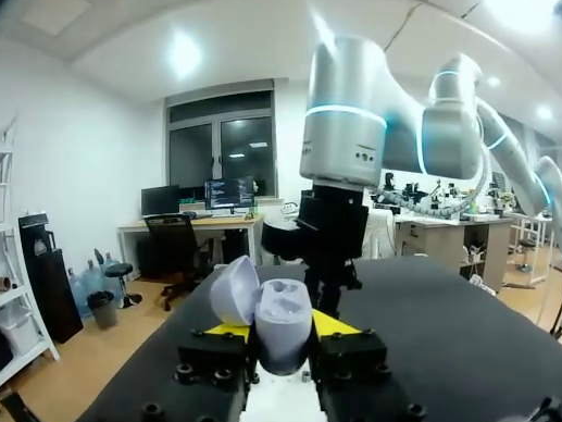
Does the case @ column 279, row 330 fall at a range of less than 0.6 feet from the camera? (Y/N)
Y

From this vantage point, how far off is the point at column 388, row 243?
Estimated at 6.6 feet.

The point at column 259, row 96 and the point at column 434, row 262: which is further from the camera?
The point at column 259, row 96 is the more distant one.

Could you work out the distance between the point at column 446, row 61 and the case @ column 279, row 330?
About 10.3 feet.

What's the range from the camera to the point at column 102, row 153?
Approximately 6.4 feet.

